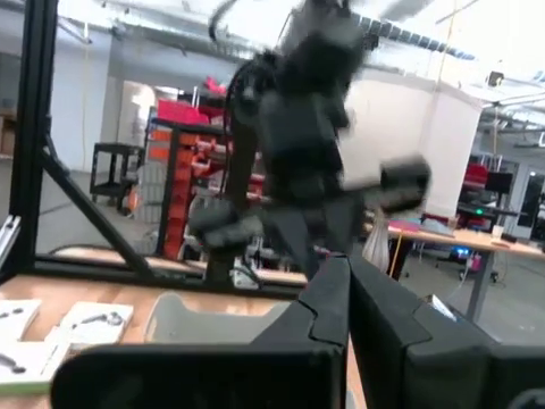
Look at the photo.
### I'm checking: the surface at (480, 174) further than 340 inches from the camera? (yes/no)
no

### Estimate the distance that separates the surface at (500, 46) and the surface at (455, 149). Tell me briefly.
Estimated: 162.5 inches.

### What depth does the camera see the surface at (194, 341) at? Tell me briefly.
21.2 inches, roughly.

